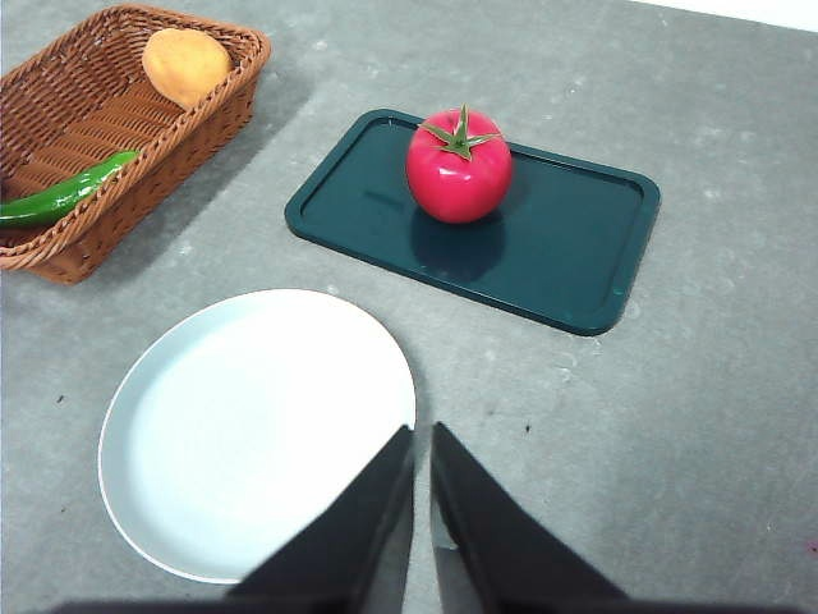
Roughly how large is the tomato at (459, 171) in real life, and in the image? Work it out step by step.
Real span ≈ 8.1 cm
Edges: (432, 115), (482, 216)
Span in the image = √((482 − 432)² + (216 − 115)²) = 113 px
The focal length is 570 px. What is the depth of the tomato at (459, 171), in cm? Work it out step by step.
Depth = focal length × real span ÷ span in the image = 570 × 8.1 ÷ 113 = 40.9 cm
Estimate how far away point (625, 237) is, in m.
0.43
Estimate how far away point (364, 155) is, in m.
0.50
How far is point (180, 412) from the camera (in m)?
0.36
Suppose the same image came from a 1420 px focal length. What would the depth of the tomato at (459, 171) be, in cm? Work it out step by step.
Depth = focal length × real span ÷ span in the image = 1420 × 8.1 ÷ 113 = 101.8 cm
